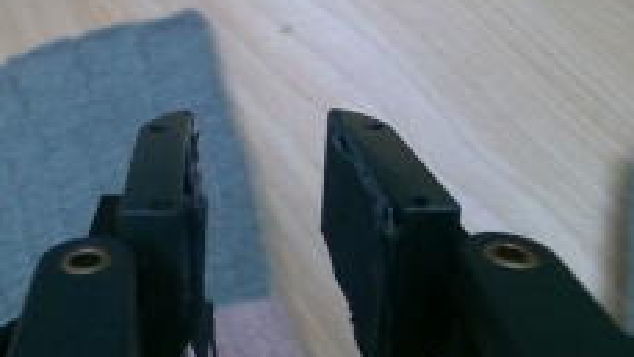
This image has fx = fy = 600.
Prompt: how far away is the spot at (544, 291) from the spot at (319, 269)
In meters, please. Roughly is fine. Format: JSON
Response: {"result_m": 0.12}

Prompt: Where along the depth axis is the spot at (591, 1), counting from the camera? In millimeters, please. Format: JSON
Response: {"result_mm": 220}

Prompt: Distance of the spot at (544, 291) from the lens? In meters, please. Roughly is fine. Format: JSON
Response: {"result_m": 0.07}

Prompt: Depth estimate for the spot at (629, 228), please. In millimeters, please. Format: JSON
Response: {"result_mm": 193}

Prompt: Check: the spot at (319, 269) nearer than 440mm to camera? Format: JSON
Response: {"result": true}

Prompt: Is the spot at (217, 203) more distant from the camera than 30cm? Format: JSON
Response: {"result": false}

